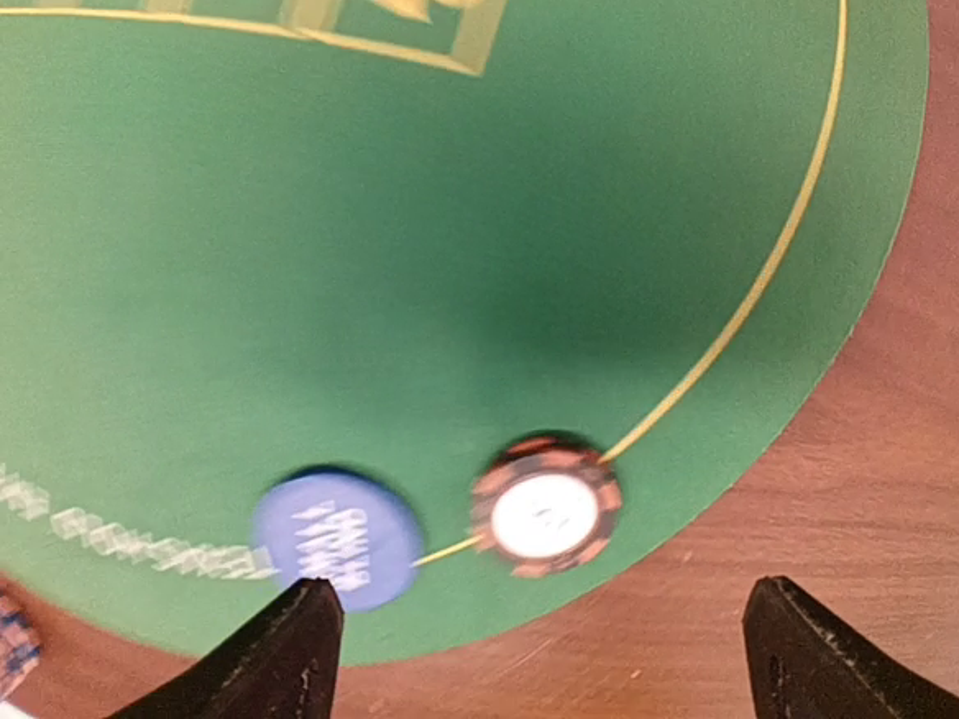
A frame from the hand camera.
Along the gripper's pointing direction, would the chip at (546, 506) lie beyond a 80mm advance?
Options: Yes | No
No

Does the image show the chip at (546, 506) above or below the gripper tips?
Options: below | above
above

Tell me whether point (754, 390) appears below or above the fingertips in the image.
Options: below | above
above

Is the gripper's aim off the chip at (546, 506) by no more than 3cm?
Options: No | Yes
Yes

